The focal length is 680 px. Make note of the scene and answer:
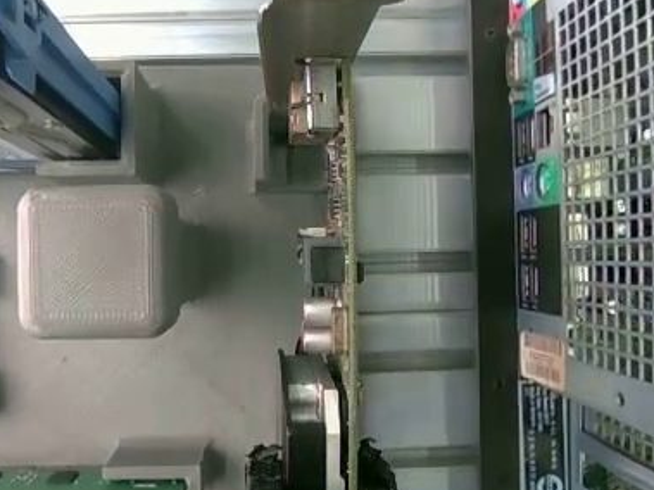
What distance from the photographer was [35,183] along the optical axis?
259 mm

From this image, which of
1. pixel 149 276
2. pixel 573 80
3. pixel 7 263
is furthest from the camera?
pixel 7 263

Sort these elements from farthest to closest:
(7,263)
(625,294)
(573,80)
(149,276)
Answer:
1. (7,263)
2. (573,80)
3. (625,294)
4. (149,276)

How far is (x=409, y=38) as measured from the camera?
0.280 m

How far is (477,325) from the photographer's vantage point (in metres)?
0.264

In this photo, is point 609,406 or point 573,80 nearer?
point 609,406

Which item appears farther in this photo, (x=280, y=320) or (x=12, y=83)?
(x=280, y=320)

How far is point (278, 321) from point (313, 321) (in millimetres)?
116

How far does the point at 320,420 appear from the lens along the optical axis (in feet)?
0.442

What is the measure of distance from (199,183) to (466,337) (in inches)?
4.89

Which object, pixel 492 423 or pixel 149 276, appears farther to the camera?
pixel 492 423

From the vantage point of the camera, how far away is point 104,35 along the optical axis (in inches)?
10.62

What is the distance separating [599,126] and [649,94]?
0.092 ft

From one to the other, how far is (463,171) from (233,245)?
9.8 cm

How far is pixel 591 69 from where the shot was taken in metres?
0.206

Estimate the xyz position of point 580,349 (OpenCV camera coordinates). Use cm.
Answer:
(7.9, 3.3, 21.6)

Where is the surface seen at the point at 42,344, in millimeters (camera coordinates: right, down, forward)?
(-112, 39, 258)

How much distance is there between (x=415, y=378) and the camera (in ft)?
0.911

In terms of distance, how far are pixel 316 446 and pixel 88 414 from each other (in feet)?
0.517

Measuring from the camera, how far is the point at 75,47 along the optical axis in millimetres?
177

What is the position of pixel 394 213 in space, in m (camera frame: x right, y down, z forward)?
(0.027, -0.013, 0.279)

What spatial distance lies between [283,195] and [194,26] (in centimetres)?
7.7

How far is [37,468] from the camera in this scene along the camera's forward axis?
0.252m
